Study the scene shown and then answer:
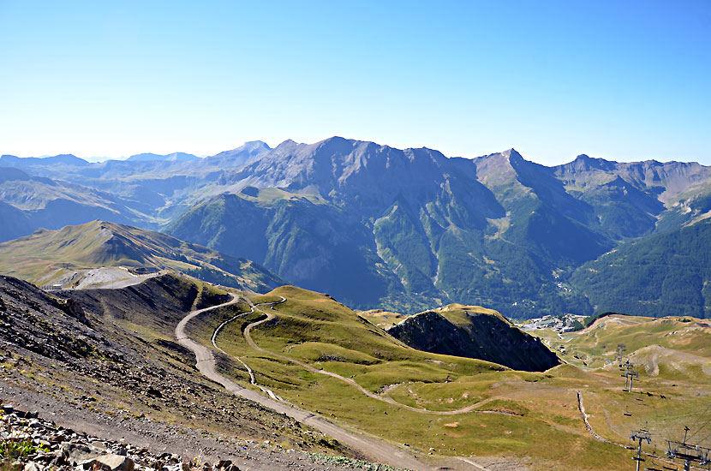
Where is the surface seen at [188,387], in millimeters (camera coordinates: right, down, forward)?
(-26789, 24447, 64750)

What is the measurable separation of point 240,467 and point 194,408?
67.7ft

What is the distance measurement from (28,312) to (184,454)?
43.5 metres

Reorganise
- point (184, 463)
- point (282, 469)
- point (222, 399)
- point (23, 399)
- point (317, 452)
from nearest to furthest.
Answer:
point (184, 463) → point (23, 399) → point (282, 469) → point (317, 452) → point (222, 399)

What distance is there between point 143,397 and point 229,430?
36.1 feet

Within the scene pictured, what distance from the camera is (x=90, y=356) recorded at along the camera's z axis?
56.3 m

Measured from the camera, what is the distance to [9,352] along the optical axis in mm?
42344

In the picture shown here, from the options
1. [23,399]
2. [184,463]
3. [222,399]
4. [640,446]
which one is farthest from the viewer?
[640,446]

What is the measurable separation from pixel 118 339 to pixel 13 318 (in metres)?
24.3

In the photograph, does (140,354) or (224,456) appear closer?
(224,456)

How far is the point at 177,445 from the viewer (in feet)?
120

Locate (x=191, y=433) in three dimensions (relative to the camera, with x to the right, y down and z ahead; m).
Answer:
(-16.65, 20.13, 40.88)

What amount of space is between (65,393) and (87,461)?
75.5 feet

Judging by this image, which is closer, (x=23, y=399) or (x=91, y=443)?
(x=91, y=443)

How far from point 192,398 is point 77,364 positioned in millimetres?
16259

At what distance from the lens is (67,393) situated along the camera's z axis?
126 ft

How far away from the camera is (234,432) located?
50.1 m

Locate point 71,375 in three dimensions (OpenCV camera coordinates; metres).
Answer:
(-31.58, 15.57, 44.78)

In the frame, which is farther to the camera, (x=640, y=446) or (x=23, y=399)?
(x=640, y=446)

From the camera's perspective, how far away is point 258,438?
50.7m

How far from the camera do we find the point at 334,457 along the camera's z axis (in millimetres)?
49969

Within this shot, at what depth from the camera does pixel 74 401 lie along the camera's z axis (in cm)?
3738

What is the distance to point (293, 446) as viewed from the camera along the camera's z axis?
5212 cm
